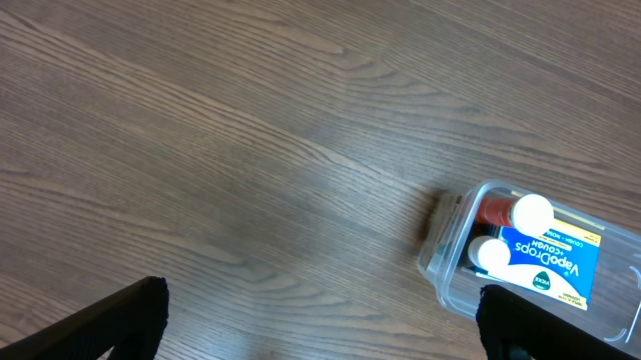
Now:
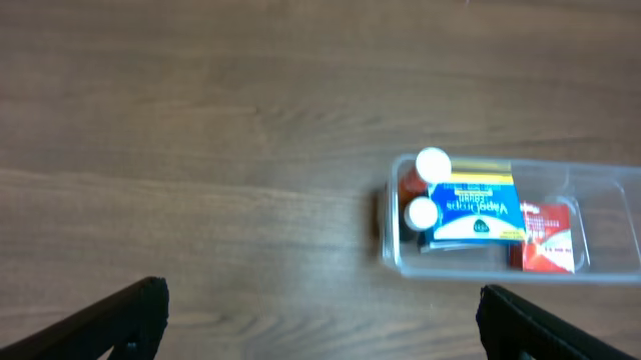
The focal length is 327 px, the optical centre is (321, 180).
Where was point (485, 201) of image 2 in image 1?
[559, 254]
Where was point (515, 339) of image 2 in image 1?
on the gripper
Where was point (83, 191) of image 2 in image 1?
[135, 85]
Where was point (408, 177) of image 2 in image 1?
[492, 207]
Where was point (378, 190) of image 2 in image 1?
[443, 191]
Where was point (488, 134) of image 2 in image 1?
[590, 169]
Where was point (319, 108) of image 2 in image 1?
[415, 73]
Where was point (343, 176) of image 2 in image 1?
[411, 161]
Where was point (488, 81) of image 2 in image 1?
[624, 105]
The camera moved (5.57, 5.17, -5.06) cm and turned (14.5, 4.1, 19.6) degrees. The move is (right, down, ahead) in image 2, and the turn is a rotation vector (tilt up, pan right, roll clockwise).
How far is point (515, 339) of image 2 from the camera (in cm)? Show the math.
In image 1: it moves with the camera, so can't triangulate
Depth by eye ≈ 7.8 cm
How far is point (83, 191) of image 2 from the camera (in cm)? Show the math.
In image 1: (135, 85)
Lens distortion: small
With the camera's turn undone = (135, 85) rotated by (-14.5, -4.1, -19.6) degrees = (98, 239)
Parallax in y = 239 - 191 = 48 px
Pixels from centre = 239 - 180 = 59 px
Depth = (focal length × move down - pixels from centre × move ahead) / parallax = (327 × 5.17 - 59 × (-5.06)) / 48 = (1690.59 - (-298.54)) / 48 = 1989.13 / 48 = 41.4 cm
